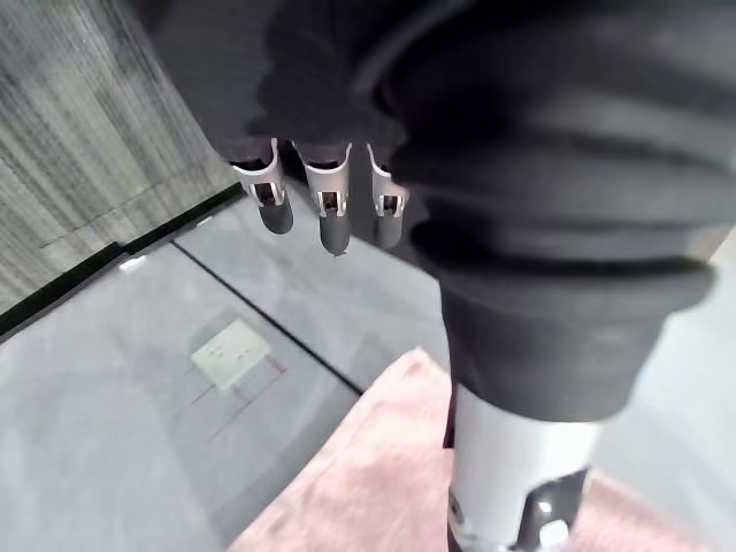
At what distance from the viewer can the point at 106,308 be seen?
0.53 meters

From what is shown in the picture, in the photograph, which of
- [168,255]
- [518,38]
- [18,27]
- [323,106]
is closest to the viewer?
[518,38]

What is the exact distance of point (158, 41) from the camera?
0.06 meters

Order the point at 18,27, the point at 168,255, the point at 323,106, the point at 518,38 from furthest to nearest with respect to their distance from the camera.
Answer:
the point at 168,255
the point at 18,27
the point at 323,106
the point at 518,38

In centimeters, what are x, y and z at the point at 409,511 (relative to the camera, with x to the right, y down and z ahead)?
(2.8, 19.5, 30.2)

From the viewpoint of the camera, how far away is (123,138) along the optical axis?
56.4 cm

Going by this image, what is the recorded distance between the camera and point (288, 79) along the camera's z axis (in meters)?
0.07

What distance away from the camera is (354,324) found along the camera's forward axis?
0.46 m

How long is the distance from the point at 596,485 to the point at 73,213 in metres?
0.77

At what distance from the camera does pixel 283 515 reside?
12.36 inches

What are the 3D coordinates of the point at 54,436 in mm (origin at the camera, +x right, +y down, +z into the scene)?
(-382, 177, 408)

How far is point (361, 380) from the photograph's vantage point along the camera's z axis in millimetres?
407

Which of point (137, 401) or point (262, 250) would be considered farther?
point (262, 250)

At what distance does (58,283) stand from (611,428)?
0.81 meters

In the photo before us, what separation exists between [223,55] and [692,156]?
7.6cm

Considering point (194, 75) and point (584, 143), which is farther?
point (194, 75)

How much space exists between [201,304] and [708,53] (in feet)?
1.85

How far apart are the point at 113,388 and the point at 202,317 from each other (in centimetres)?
13.3

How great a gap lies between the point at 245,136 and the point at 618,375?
97 millimetres

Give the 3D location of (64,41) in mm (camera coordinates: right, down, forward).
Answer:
(-422, -329, 460)

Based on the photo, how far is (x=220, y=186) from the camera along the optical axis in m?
0.73

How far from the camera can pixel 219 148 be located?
0.10m

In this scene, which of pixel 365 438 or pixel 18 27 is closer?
pixel 365 438
